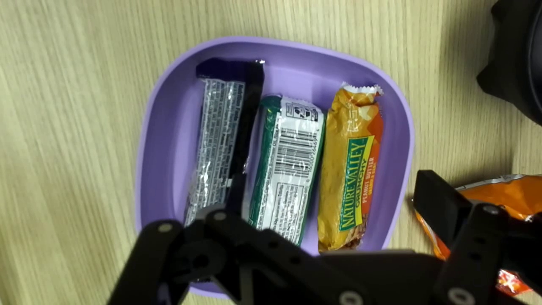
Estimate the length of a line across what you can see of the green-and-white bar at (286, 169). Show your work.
Actual size ≈ 3.8 cm
Edge pixels: (260, 165), (315, 175)
Size in pixels = √((315 − 260)² + (175 − 165)²) = 56 px
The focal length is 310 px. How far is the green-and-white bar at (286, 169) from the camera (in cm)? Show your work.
Depth = focal length × actual size / size in pixels = 310 × 3.8 / 56 = 21.0 cm
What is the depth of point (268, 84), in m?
0.222
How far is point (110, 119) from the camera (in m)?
0.216
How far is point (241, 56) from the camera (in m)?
0.206
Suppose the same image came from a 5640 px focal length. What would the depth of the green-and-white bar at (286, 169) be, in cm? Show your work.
Depth = focal length × actual size / size in pixels = 5640 × 3.8 / 56 = 382.7 cm
